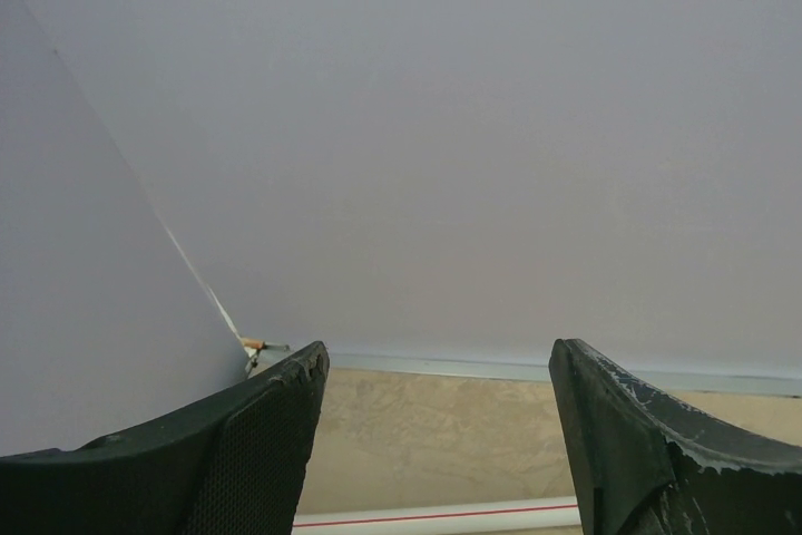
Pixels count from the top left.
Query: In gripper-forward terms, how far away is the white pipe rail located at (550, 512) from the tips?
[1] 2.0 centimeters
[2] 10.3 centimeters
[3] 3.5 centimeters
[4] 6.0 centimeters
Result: 4
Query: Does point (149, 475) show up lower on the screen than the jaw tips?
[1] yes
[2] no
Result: 1
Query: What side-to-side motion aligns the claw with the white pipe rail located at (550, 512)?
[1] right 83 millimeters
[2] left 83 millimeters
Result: 1
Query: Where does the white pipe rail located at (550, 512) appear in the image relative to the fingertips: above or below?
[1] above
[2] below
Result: 2
